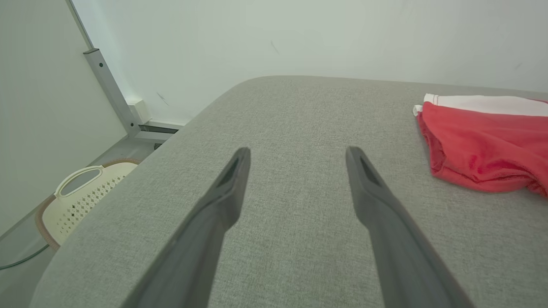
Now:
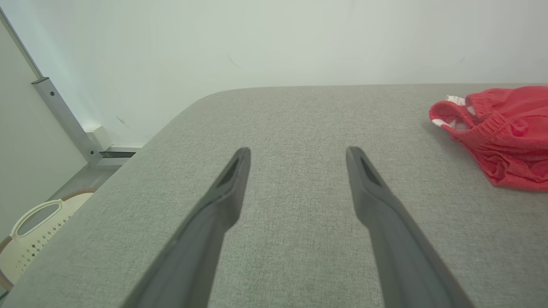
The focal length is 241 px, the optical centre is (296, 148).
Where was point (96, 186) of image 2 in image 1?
[133, 157]
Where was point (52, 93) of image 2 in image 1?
[101, 64]
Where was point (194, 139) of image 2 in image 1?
[239, 121]
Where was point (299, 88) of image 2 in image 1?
[346, 79]
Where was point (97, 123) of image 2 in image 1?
[139, 97]
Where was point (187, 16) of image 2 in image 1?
out of view
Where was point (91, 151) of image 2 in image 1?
[131, 123]
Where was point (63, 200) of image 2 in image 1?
[103, 167]
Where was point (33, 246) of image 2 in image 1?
[73, 206]
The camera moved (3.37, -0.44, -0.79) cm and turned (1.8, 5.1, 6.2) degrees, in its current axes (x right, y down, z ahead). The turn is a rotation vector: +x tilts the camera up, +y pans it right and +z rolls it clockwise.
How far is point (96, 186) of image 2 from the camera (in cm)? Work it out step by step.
Same point in image 1: (133, 157)
Lens distortion: too large to triangulate
Depth ≈ 77.1 cm
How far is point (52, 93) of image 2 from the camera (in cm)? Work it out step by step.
Same point in image 1: (101, 64)
Lens distortion: too large to triangulate
Depth ≈ 73.7 cm
